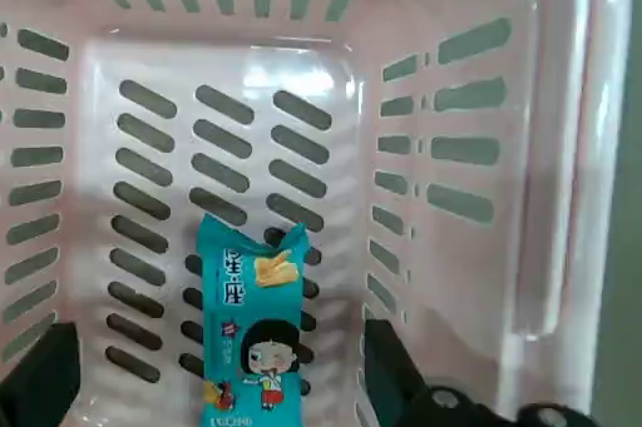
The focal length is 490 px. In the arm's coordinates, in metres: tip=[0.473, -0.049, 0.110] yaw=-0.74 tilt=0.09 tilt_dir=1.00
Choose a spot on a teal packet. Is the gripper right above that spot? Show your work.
Teal packet: pixel (252, 321)
Going straight down, the gripper lands at: (236, 268)
Gap right in the picture: about 0.007 m
Gap up in the picture: about -0.024 m
Picture right, in the arm's axes = (cos(yaw), sin(yaw)) = (cos(-0.74), sin(-0.74)) = (0.738, -0.674)
Picture up, in the arm's axes = (-sin(yaw), cos(yaw)) = (0.674, 0.738)
Move = gap right * picture right + gap up * picture up = 0.007 * (0.738, -0.674) + (-0.024) * (0.674, 0.738) = (-0.011, -0.022) m
New position = tip + move = (0.473, -0.049) + (-0.011, -0.022) = (0.462, -0.071) m
Length of the move = sqrt((-0.011)^2 + (-0.022)^2) = 0.025 m
Lined up (within 0.02 m)? 0.025 >= 0.02, so no
